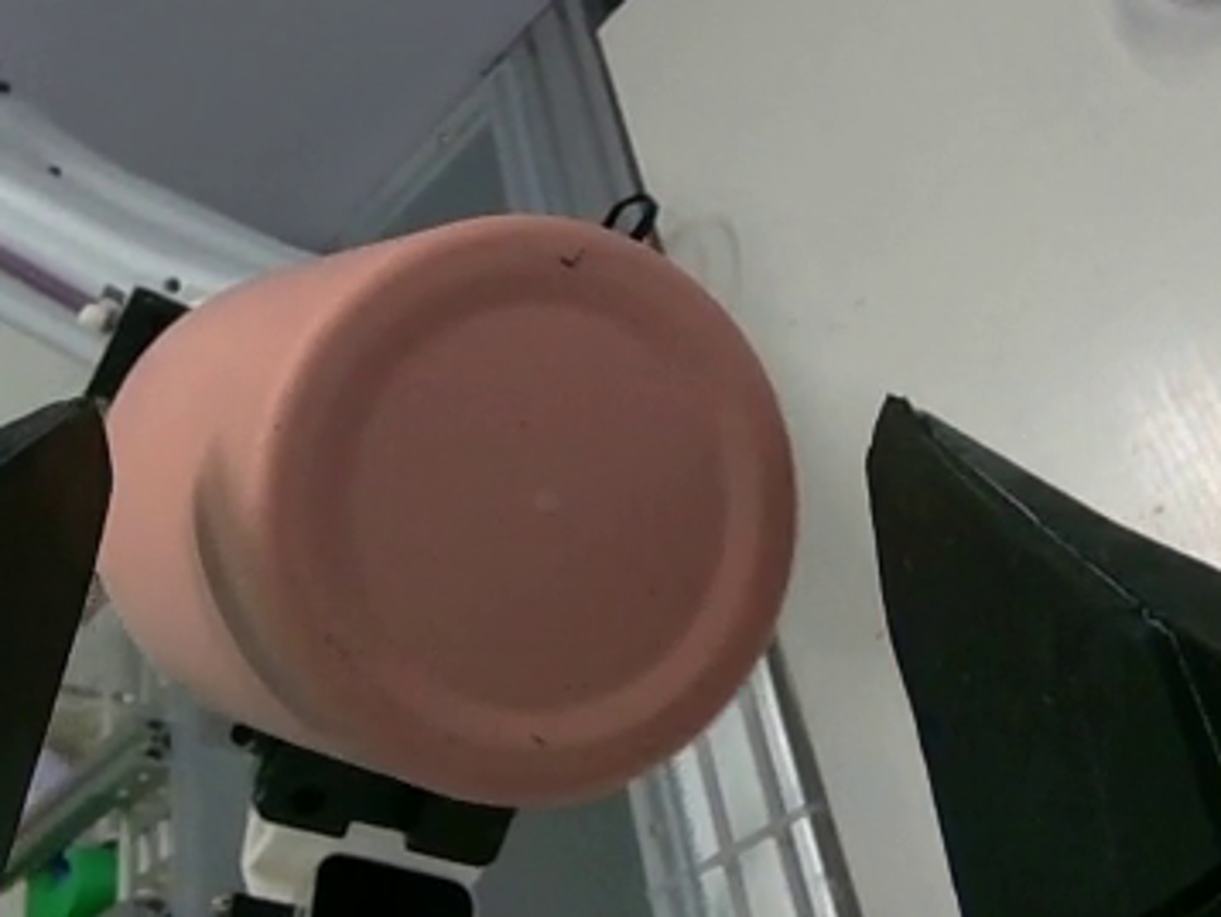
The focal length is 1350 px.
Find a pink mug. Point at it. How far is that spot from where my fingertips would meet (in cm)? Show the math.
Where the fingertips would meet: pixel (485, 431), depth ≈ 14.9 cm
Pink mug: pixel (449, 525), depth ≈ 13.8 cm
Forward = object depth - fingertip depth = 13.8 - 14.9 = -1.1 cm
Right of the fingertips ≈ -0.3 cm
Down from the fingertips ≈ 0.8 cm
Straight-line distance = √(forward² + right² + down²) = √((-1.1)² + (-0.3)² + 0.8²) = 1.4 cm
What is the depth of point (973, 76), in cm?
56.8
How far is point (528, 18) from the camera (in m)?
0.836
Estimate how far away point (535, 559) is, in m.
0.140
